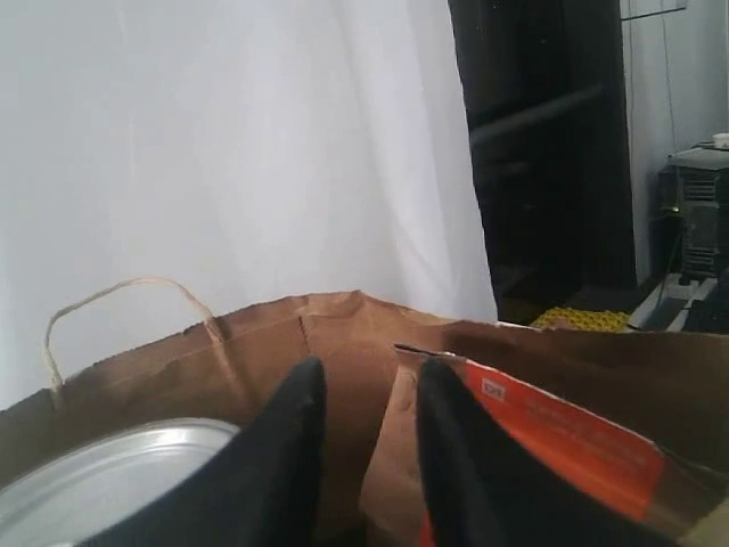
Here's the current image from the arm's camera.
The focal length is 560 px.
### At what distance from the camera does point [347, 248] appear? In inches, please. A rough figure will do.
27

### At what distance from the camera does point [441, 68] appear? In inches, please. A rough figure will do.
29

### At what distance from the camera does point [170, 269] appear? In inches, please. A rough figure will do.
21

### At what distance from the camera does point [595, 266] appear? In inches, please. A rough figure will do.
90

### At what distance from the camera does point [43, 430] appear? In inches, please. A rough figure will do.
9

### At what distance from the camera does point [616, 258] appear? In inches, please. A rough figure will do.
88

